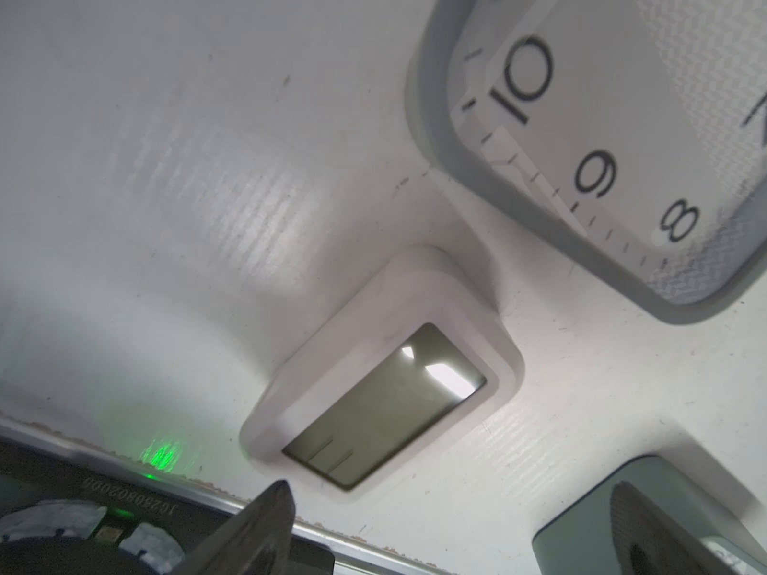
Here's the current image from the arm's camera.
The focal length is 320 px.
What would it take, sideways and vertically, for the arm to point at the white digital alarm clock at pixel (382, 393)?
Move the gripper 1.4cm to the left and 1.6cm up.

if the hand moves 3cm straight ahead, does it still fall short of the white digital alarm clock at pixel (382, 393)
Return a boolean.
false

